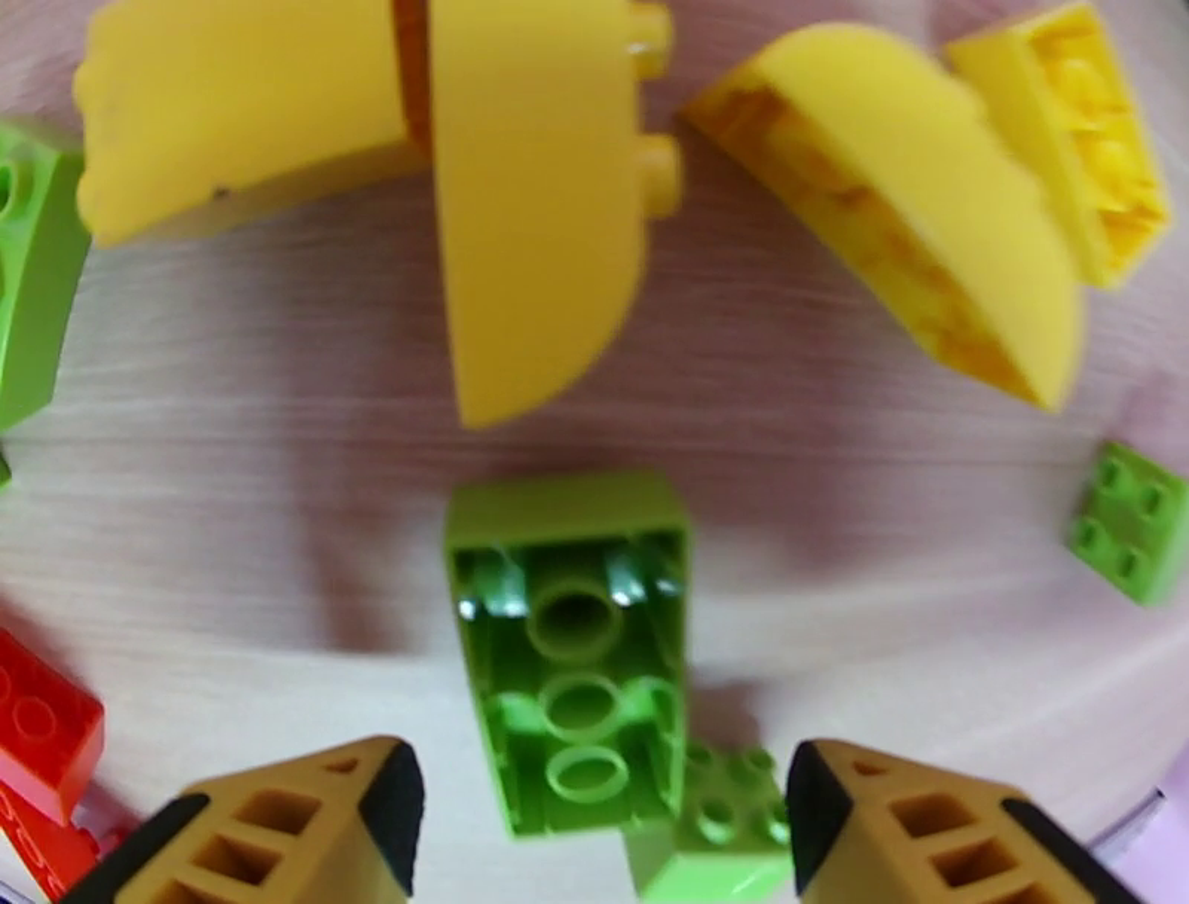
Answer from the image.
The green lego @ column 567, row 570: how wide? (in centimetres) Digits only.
3.0
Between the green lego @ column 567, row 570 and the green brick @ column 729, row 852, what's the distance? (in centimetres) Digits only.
6.6
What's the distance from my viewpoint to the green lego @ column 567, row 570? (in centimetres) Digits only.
8.1
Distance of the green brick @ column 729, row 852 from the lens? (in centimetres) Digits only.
9.7
